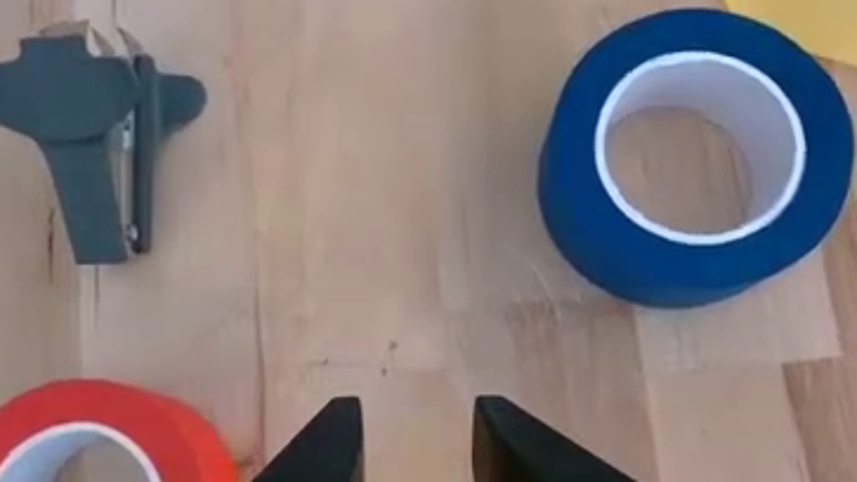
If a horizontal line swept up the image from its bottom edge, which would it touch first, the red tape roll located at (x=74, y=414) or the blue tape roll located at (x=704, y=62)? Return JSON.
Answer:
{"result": "the red tape roll"}
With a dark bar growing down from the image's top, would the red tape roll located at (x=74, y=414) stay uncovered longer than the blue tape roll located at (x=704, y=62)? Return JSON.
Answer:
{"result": "yes"}
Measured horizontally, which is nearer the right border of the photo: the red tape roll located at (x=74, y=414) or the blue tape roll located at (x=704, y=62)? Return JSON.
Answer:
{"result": "the blue tape roll"}
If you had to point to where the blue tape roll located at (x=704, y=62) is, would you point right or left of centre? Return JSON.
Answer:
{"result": "right"}
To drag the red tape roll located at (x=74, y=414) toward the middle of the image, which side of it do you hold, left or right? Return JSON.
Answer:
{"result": "right"}
